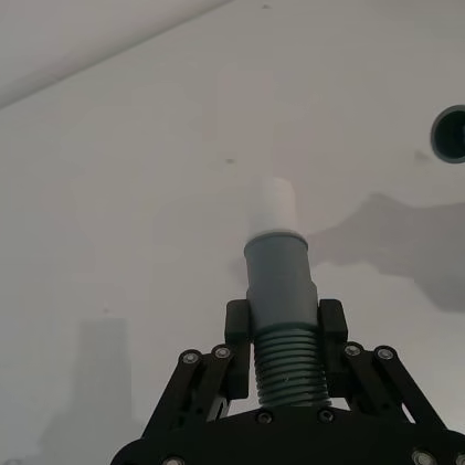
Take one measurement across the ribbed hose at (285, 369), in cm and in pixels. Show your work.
Physical size ≈ 2.3 cm
Opposite edges: (256, 373), (322, 364)
Size in pixels = √((322 - 256)² + (373 - 364)²) = 67 px
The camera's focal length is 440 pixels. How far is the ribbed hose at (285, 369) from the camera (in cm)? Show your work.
Depth = focal length × physical size / size in pixels = 440 × 2.3 / 67 = 15.1 cm
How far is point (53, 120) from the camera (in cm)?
35.9
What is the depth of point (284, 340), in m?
0.154
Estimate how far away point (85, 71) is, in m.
0.411
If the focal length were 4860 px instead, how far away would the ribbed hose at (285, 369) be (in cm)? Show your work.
Depth = focal length × physical size / size in pixels = 4860 × 2.3 / 67 = 166.8 cm
